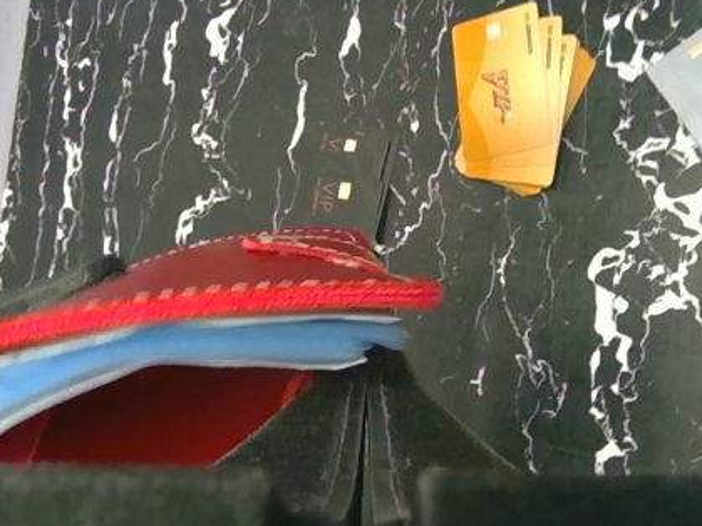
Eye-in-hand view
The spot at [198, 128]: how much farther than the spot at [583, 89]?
6.5 inches
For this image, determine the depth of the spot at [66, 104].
26.1 inches
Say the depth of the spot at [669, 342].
14.5 inches
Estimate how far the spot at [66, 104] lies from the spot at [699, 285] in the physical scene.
21.6 inches
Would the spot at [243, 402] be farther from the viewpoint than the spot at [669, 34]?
no
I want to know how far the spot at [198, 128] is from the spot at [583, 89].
11.8 inches
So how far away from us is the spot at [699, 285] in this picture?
14.3 inches
